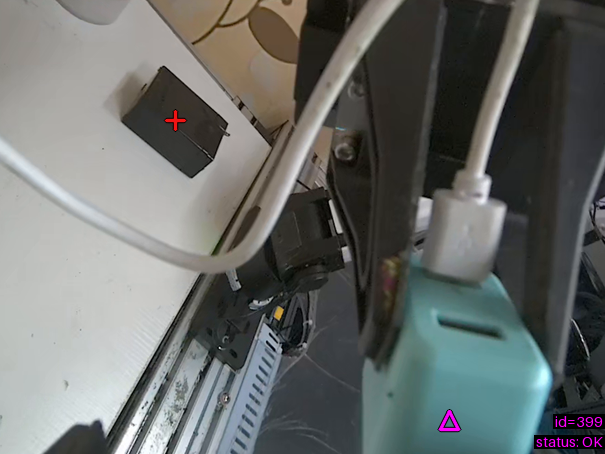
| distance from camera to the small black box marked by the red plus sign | 50.2 cm |
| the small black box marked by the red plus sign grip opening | 10.0 cm |
